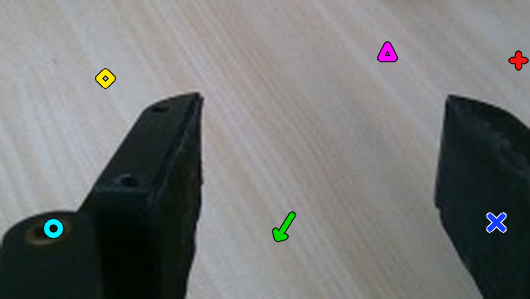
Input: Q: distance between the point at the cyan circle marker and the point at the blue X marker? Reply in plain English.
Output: The vector from the point at the cyan circle marker to the point at the blue X marker has a length of 2.5 inches.
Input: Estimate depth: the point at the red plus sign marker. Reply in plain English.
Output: The distance between the lens and the point at the red plus sign marker is 7.0 inches.
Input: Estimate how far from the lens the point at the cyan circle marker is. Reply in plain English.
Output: Relative to the camera, the point at the cyan circle marker sits at a depth of 2.9 inches.
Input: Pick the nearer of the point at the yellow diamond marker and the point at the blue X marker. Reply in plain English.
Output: Of the two, the point at the yellow diamond marker and the point at the blue X marker, the one nearest the camera is the point at the blue X marker.
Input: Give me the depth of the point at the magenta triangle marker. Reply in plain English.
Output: The camera is separated from the point at the magenta triangle marker by 7.3 inches.
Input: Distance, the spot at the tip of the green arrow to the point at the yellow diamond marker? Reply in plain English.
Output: The Euclidean distance from the spot at the tip of the green arrow to the point at the yellow diamond marker measures 3.4 inches.
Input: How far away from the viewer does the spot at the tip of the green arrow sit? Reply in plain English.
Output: The distance from the camera to the spot at the tip of the green arrow is 7.1 inches.
